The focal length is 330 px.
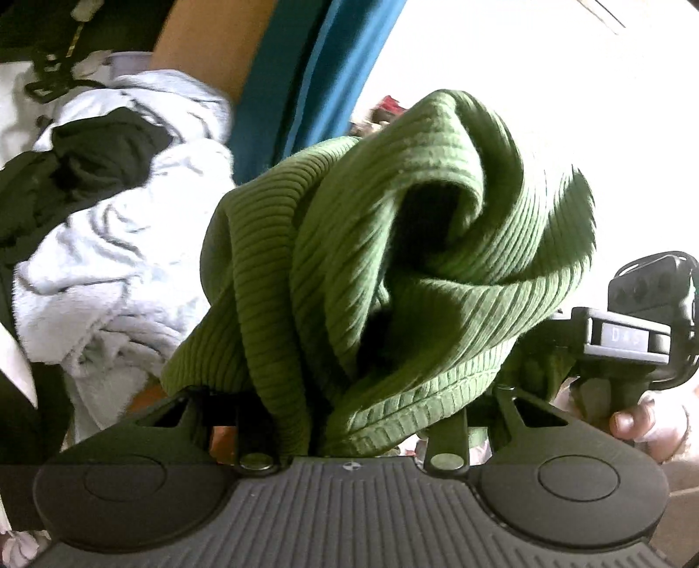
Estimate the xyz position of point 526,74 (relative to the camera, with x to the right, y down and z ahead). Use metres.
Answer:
(0.613, -0.748, 0.841)

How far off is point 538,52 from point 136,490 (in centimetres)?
135.7

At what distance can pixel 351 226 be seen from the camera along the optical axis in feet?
0.207

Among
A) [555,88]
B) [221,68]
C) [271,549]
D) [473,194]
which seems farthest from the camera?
[555,88]

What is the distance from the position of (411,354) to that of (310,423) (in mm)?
32

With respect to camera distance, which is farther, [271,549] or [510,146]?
[510,146]

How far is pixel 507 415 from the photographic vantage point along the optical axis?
0.075 m

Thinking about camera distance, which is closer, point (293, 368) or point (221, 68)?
point (293, 368)

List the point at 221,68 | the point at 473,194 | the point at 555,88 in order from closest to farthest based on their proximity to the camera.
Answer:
the point at 473,194, the point at 221,68, the point at 555,88

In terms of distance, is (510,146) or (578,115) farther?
(578,115)

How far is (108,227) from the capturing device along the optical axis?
32.2 cm

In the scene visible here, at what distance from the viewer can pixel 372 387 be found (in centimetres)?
7.2

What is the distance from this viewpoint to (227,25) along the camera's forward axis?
25.13 inches

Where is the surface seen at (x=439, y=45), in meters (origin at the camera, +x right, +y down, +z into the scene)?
(0.286, -0.783, 0.814)

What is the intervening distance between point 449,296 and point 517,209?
0.082 feet

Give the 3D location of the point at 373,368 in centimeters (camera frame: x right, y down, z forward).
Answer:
(0.5, 1.9, 7.6)

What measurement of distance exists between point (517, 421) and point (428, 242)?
5.1 cm

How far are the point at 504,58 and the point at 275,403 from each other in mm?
1230

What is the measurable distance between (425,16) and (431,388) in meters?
1.158

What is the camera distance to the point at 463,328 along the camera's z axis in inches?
2.59

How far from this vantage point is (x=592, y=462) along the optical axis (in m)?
0.049

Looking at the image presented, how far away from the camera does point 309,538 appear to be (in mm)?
40

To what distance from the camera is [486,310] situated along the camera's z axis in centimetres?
6.7
